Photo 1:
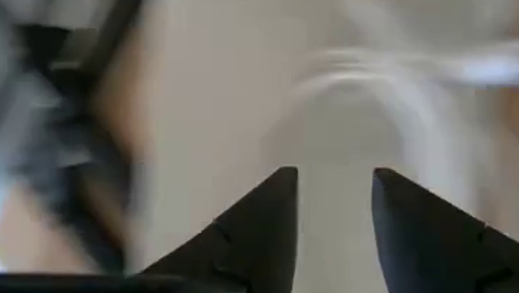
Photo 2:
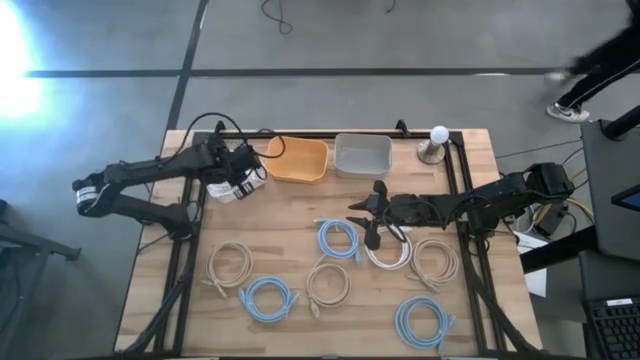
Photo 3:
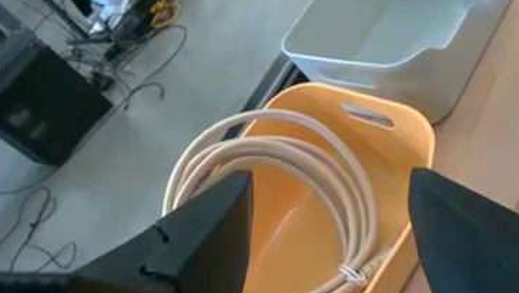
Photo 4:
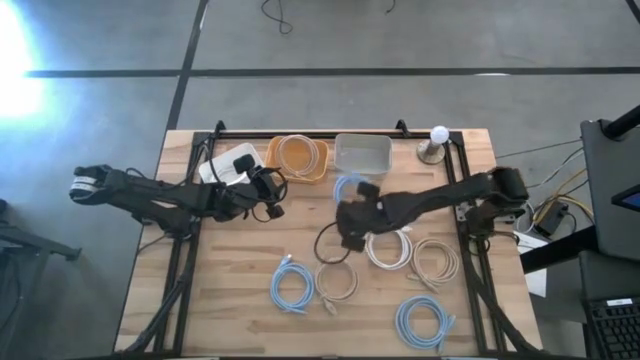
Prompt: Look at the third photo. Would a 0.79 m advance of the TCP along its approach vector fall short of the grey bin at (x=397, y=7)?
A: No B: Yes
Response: A

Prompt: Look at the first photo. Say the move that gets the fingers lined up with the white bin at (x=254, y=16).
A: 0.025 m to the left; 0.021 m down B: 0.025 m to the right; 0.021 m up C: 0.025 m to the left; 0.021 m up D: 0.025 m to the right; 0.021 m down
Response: C

